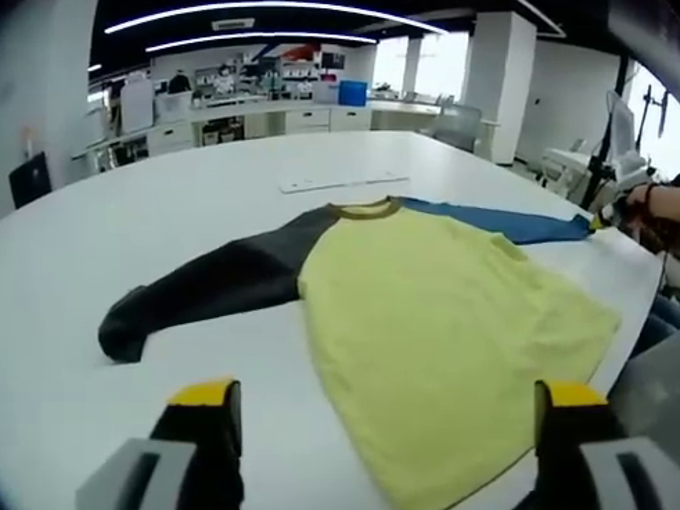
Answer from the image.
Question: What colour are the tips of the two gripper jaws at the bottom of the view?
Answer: Yellow

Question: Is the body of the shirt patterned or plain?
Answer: The body of the shirt is plain, with no print on it.

Question: What's the z-distance of the blue sleeve located at (506, 225) from the camera, in centimetres? No need to be exact.
Answer: 47 centimetres

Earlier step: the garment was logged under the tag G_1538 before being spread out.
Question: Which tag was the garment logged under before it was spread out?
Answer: The garment was logged under the tag G_1538.

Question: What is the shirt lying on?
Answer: It is lying on a large, smooth white table in an office-like room.

